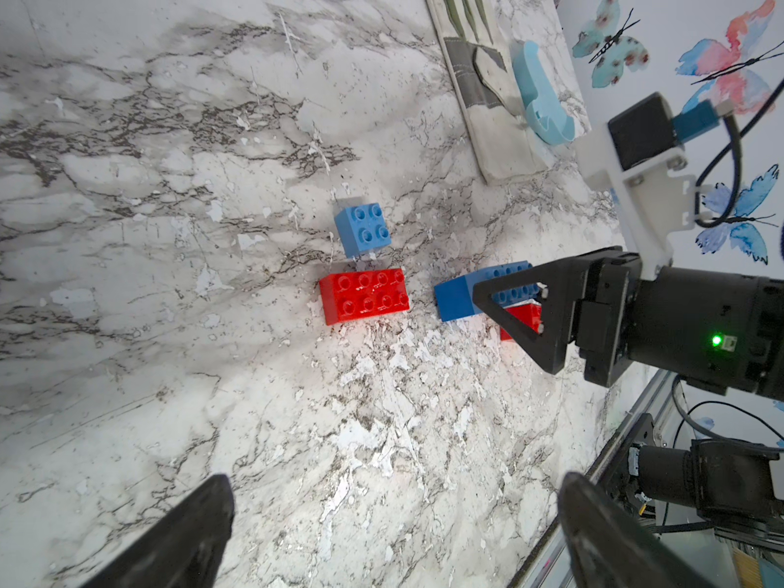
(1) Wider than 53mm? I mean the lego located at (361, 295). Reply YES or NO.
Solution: NO.
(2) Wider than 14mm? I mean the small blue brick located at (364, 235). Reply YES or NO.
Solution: YES.
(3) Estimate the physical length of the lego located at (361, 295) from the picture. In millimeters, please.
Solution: Around 63mm, longest side.
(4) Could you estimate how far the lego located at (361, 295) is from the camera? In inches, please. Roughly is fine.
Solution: The depth is 9in.
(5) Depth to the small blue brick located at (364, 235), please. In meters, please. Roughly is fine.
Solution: Around 0.24m.
